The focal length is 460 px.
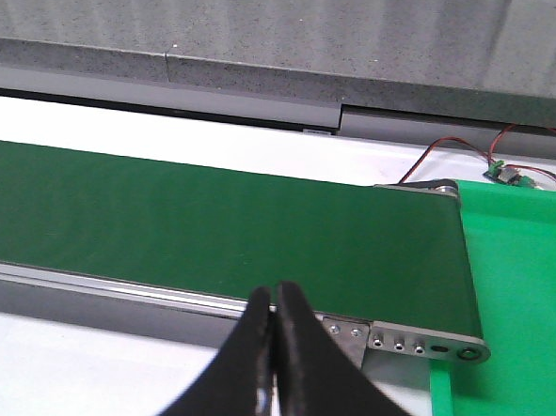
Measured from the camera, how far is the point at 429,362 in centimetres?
35.3

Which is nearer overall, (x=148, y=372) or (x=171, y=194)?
(x=148, y=372)

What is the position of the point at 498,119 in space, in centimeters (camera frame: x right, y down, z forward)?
(25.7, -10.4, 54.7)

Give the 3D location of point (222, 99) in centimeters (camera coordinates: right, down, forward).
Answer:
(-7.4, -14.5, 61.0)

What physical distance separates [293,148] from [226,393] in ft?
1.752

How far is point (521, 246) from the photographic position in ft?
1.563

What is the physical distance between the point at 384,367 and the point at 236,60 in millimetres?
386

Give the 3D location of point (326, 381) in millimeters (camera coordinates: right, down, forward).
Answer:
(8, 27, 73)

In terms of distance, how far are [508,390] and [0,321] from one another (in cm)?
41.7

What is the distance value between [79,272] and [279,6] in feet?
1.726

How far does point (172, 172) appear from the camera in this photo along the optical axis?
444mm

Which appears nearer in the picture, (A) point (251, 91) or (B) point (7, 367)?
(B) point (7, 367)

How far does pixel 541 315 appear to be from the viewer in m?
0.415

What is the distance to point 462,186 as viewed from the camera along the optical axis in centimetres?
49.8

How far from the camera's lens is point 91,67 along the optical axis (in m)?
0.599

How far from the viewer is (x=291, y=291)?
10.9 centimetres

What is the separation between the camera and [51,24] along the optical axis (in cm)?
63.5

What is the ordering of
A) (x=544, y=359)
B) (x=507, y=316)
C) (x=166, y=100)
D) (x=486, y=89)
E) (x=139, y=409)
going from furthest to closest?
(x=166, y=100), (x=486, y=89), (x=507, y=316), (x=544, y=359), (x=139, y=409)

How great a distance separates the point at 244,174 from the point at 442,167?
0.265 metres

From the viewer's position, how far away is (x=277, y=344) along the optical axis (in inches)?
3.55

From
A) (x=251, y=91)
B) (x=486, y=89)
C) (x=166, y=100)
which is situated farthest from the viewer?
(x=166, y=100)

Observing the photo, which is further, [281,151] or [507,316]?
[281,151]

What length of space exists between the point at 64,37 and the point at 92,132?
13.2cm
